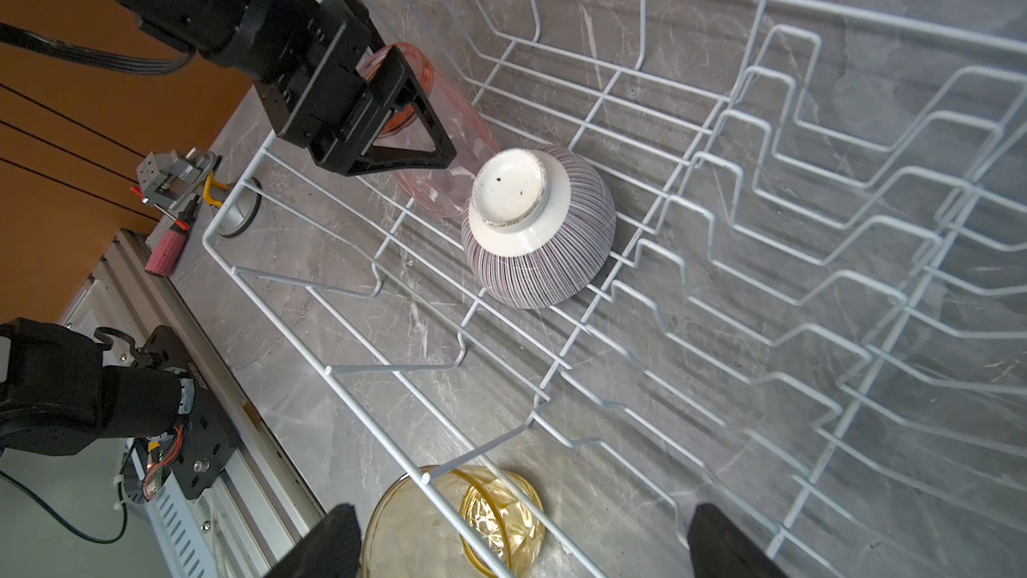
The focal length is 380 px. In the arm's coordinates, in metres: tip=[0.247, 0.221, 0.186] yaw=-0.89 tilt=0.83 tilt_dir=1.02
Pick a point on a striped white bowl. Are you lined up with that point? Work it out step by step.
Striped white bowl: at (541, 236)
Where the gripper would land if lowered vertically: (615, 465)
Gap right in the picture ≈ -0.027 m
Gap up in the picture ≈ 0.127 m
Picture right, in the arm's axes = (cos(yaw), sin(yaw)) = (cos(-0.89), sin(-0.89)) = (0.629, -0.777)
Picture up, in the arm's axes = (-sin(yaw), cos(yaw)) = (0.777, 0.629)
Move = gap right × picture right + gap up × picture up = -0.027 × (0.629, -0.777) + 0.127 × (0.777, 0.629) = (0.082, 0.101) m
Goal = tip + move = (0.247, 0.221) + (0.082, 0.101) = (0.329, 0.322) m
Distance to move = √(0.082² + 0.101²) = 0.130 m
Lined up (within 0.02 m)? 0.130 ≥ 0.02, so no
